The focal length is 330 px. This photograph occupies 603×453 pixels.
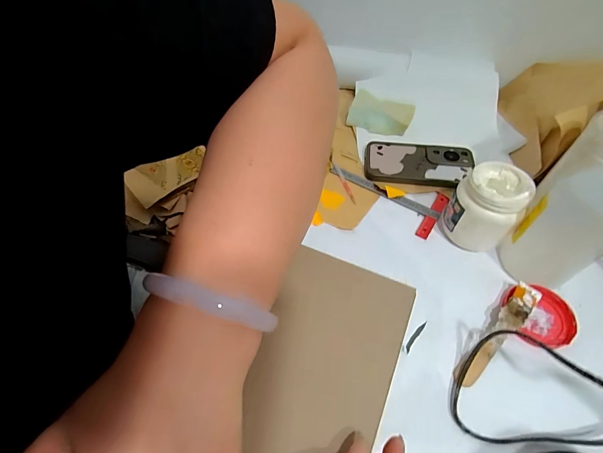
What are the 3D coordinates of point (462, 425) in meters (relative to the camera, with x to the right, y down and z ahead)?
(0.148, 0.183, 0.300)

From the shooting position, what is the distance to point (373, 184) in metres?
0.485

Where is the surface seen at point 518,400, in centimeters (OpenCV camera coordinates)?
(21.0, 16.8, 31.5)

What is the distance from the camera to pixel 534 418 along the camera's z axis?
306 mm

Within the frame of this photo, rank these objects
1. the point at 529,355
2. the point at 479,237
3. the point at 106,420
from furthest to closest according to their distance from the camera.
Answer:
the point at 479,237, the point at 529,355, the point at 106,420

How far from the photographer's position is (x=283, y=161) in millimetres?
244

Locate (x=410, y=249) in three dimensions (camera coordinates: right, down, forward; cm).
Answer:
(14.1, 2.9, 42.0)

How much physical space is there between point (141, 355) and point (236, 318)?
5.5 centimetres

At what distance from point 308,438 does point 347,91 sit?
1.934 ft

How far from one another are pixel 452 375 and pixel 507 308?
0.318ft

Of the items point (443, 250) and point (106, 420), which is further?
point (443, 250)

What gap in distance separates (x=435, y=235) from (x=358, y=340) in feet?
0.811

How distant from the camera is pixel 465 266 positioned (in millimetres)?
403

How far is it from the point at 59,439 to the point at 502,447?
1.120ft

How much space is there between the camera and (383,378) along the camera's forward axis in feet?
0.738

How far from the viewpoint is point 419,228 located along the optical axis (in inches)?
17.11

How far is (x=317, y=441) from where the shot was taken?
20.2 centimetres

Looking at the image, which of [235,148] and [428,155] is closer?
[235,148]

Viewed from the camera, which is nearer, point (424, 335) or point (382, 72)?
point (424, 335)

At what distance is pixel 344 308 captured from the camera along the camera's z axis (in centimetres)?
25.5

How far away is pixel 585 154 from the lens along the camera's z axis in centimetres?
36.1

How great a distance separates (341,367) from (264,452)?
0.232 feet

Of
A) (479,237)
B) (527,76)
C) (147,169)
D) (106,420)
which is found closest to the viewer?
(106,420)
